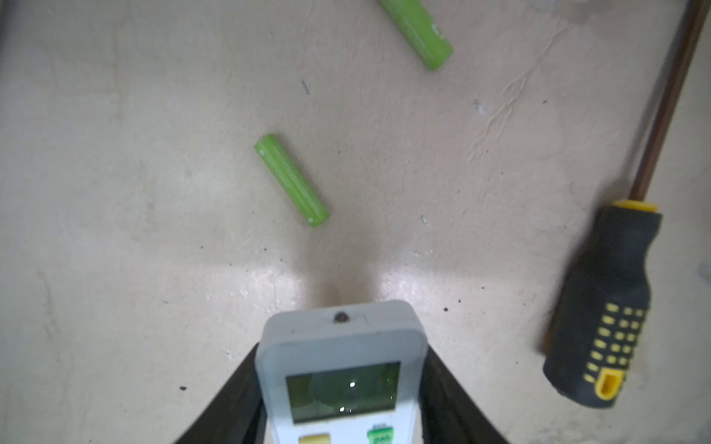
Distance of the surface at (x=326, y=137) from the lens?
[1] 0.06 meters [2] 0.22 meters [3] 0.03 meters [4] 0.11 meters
4
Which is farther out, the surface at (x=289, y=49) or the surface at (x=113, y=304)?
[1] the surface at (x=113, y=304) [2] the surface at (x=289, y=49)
1
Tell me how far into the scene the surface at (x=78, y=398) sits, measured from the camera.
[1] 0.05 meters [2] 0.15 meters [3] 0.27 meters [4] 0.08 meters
2
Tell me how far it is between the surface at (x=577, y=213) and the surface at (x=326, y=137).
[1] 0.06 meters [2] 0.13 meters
2
